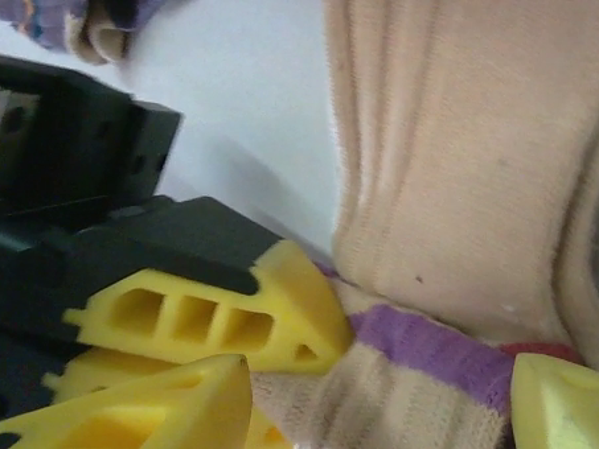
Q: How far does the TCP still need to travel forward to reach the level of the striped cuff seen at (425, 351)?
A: 0.8 in.
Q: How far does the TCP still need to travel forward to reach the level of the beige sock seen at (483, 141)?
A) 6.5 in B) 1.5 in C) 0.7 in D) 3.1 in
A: B) 1.5 in
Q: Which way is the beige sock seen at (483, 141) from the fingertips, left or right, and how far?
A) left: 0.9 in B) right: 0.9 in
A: B) right: 0.9 in
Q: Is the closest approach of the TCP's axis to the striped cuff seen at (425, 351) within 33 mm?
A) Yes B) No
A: A) Yes
